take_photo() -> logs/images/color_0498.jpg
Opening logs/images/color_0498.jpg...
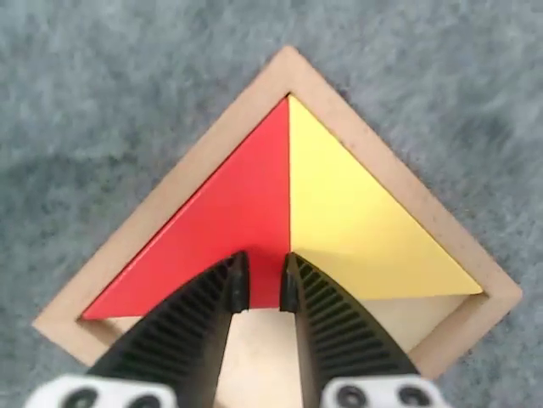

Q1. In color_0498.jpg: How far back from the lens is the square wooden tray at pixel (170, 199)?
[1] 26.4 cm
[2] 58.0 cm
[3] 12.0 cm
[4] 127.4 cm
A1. [3] 12.0 cm

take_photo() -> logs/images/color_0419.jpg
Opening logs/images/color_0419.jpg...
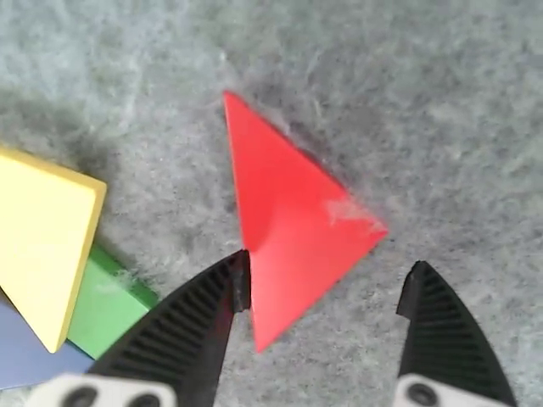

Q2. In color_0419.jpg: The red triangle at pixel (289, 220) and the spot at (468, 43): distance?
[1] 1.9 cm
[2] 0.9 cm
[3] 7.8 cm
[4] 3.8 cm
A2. [3] 7.8 cm

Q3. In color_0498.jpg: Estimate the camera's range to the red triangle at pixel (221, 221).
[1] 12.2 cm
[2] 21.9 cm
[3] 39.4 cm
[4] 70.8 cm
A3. [1] 12.2 cm

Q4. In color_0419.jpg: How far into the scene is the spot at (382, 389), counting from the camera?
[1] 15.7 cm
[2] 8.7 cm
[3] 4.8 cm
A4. [1] 15.7 cm

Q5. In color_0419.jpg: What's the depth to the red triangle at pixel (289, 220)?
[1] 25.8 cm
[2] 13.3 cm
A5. [2] 13.3 cm

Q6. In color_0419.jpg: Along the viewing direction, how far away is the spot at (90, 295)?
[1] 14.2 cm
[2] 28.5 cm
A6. [1] 14.2 cm

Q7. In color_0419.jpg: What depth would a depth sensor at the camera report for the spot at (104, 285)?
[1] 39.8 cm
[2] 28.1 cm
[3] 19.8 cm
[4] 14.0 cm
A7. [4] 14.0 cm

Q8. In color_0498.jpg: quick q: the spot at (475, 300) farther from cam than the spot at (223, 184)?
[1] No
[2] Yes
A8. [2] Yes

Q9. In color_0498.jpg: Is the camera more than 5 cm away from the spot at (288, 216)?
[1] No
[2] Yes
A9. [2] Yes

